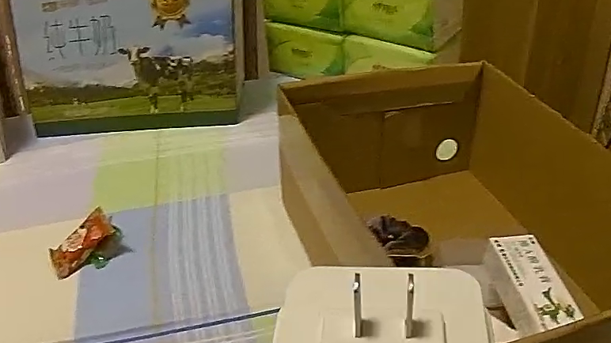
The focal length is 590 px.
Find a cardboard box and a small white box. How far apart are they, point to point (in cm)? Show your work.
Cardboard box: pixel (362, 140), depth ≈ 56.0 cm
Small white box: pixel (538, 303), depth ≈ 40.6 cm
Difference across the image ≈ 19.1 cm
Depth difference = 56.0 − 40.6 = 15.4 cm
Straight-line distance = √(difference across the image² + depth difference²) = √(19.1² + 15.4²) = 24.5 cm
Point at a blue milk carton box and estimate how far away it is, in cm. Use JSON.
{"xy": [129, 39], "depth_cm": 60.8}
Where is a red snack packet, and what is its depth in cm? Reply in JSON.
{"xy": [72, 254], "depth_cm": 47.3}
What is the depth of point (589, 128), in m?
1.133
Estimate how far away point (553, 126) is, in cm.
49.0
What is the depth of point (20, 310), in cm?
43.5
